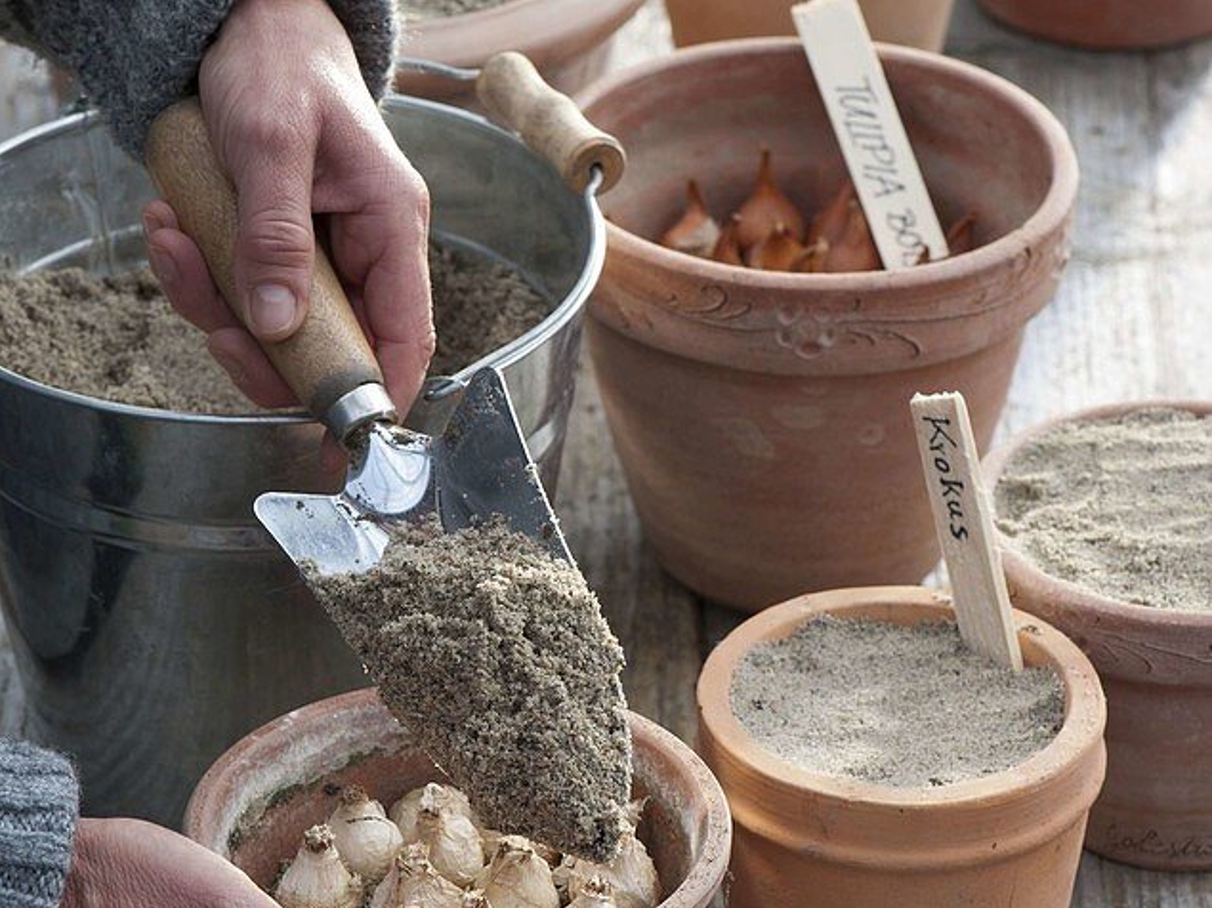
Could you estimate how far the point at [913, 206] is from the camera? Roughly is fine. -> 55 in.
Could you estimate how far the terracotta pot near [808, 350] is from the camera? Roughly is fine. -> 52 in.
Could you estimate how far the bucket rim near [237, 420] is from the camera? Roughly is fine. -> 47 in.
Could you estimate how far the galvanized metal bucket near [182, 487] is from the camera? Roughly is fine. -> 48 in.
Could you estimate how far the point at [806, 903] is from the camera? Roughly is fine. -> 47 in.
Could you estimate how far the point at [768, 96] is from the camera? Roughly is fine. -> 58 in.
